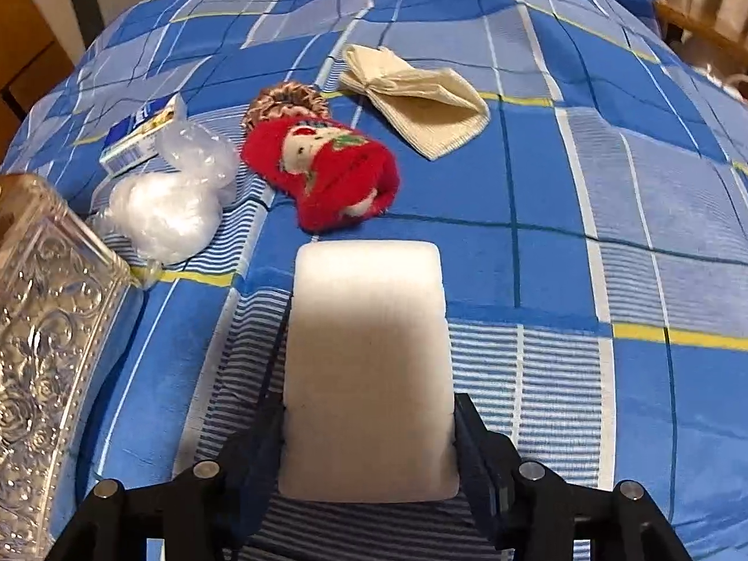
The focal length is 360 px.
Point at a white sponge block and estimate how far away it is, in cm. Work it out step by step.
Location: (370, 366)
Edges: (285, 371), (453, 371)
Apparent size = 453 - 285 = 168 px
Physical size ≈ 5.6 cm
Depth = focal length * physical size / apparent size = 360 * 5.6 / 168 = 12.0 cm
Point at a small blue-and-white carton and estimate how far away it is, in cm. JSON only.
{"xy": [142, 134], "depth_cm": 20.5}
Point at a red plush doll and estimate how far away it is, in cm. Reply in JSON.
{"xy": [330, 172], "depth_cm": 13.7}
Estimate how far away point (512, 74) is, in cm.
20.8
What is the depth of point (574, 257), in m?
0.145
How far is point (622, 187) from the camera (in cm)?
15.6
